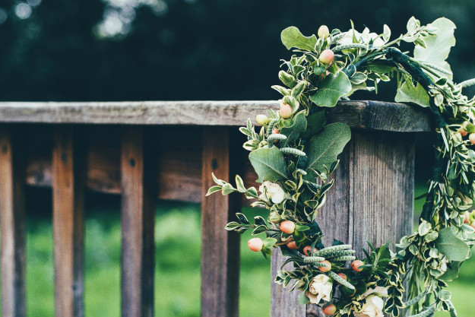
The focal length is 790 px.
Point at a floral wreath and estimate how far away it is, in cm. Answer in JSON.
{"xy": [315, 160], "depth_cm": 54.8}
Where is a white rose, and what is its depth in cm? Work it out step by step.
Pixel: (362, 36)
Endpoints: (340, 38), (382, 39)
Span in the image = √((382 - 340)² + (39 - 38)²) = 42 px
Physical span ≈ 3.0 cm
Distance from the camera = focal length · physical span / span in the image = 790 · 3.0 / 42 = 56.4 cm
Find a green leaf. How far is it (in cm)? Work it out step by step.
Pixel: (438, 44)
Endpoints: (429, 63), (449, 20)
Span in the image = √((449 - 429)² + (63 - 20)²) = 47 px
Physical span ≈ 3.5 cm
Distance from the camera = focal length · physical span / span in the image = 790 · 3.5 / 47 = 58.8 cm
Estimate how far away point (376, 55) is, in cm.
56.5
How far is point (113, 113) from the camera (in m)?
0.691
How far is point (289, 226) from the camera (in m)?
0.536
